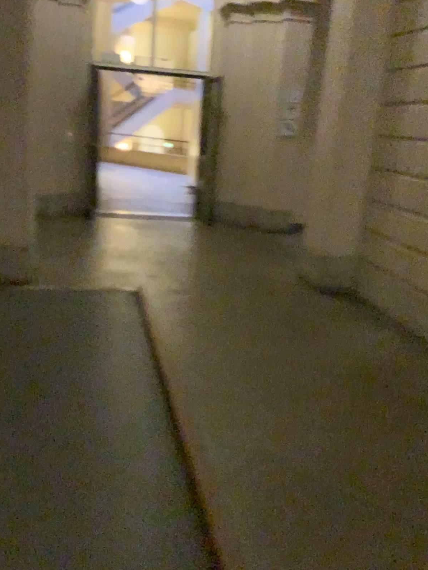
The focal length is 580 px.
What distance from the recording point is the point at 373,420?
123 inches

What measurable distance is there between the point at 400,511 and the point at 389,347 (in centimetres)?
198

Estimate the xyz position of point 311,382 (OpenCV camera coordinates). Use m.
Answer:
(0.59, 0.59, 3.53)

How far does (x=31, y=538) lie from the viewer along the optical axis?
1605 mm

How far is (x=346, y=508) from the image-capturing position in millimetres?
2373

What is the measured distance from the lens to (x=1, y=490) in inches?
72.5

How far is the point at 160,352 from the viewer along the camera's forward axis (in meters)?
3.59

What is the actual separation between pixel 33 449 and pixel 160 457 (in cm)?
46

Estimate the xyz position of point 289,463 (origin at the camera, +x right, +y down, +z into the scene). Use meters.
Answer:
(0.35, 0.82, 2.66)

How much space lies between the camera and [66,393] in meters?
2.65

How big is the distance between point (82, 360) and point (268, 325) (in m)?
1.77

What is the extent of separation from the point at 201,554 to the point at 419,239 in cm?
350

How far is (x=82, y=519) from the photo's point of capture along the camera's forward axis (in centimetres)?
170

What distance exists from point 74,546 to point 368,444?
5.67 feet

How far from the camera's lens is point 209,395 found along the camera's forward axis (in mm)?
3254

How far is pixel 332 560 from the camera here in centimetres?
209

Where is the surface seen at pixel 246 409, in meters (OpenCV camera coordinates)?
(0.18, 0.67, 3.13)
